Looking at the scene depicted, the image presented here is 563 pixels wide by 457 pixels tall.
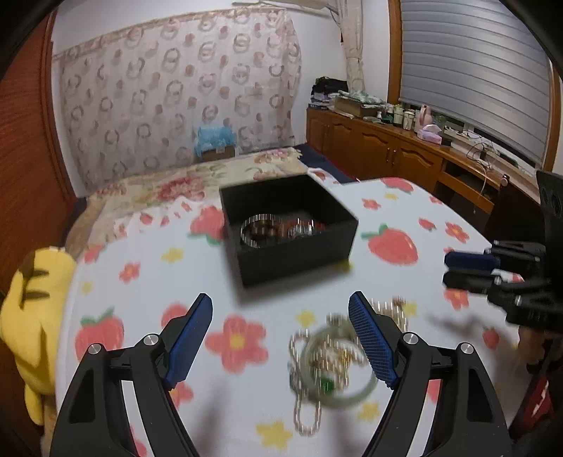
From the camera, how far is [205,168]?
1.18m

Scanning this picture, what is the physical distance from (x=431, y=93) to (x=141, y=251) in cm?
204.3

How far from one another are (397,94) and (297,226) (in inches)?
79.11

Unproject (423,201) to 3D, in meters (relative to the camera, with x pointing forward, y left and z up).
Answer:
(0.367, -0.289, 0.076)

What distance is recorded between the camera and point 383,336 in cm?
7.5

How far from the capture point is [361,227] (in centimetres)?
29.8

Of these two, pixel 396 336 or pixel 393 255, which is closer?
pixel 396 336

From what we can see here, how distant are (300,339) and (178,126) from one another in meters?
2.03

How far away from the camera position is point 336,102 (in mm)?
1606

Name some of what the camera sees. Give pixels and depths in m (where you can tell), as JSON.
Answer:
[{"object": "pale green bangle", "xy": [338, 369]}, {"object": "yellow plush toy", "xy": [32, 316]}, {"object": "dark bead bracelet", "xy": [262, 230]}, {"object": "black box", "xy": [299, 253], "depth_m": 0.210}]

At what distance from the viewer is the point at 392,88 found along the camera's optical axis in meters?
1.40

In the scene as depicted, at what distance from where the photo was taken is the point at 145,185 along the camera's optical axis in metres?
1.05

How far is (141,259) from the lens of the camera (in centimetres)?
24.8

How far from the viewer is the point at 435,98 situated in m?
1.11

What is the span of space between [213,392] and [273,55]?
2290mm

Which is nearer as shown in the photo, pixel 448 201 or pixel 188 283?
pixel 188 283

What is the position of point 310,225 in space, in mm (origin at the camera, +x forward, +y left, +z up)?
(270, -37, 17)

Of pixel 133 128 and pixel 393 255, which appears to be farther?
pixel 133 128
